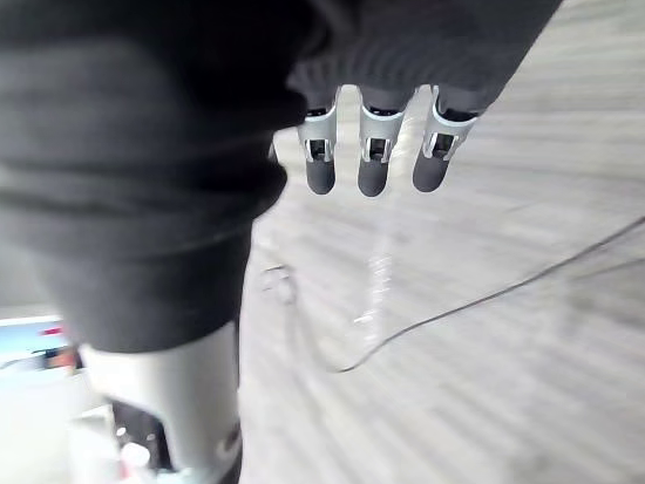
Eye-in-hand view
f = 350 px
Estimate how far from the lens the spot at column 83, row 302 is. Use m. Use a full sentence. From the look of it, the spot at column 83, row 302 is 0.062 metres from the camera.
From the camera, how far is the spot at column 562, row 290? Use m. Use a full sentence. The distance between the lens and the spot at column 562, row 290 is 0.595 metres.
From this vantage point, how far off is the spot at column 470, row 389? Use m. Use a full sentence. The spot at column 470, row 389 appears at a camera distance of 0.725 metres.
Estimate how far the spot at column 172, row 475 lies from the spot at column 83, row 302 in the physical scene. Use m. Use a full sentence. The direct distance between the spot at column 83, row 302 and the spot at column 172, row 475 works out to 0.053 metres.
From the camera's point of view, is the spot at column 289, row 256 more than 2 metres away? Nope.
How far back from the lens is the spot at column 332, row 327? Use m. Use a full sentence. Measured from the camera, the spot at column 332, row 327 is 1.057 metres away.
What's the z-distance of the spot at column 538, row 110 from the camera? Use m. Use a full sentence. Seen from the camera, the spot at column 538, row 110 lies at a depth of 0.622 metres.
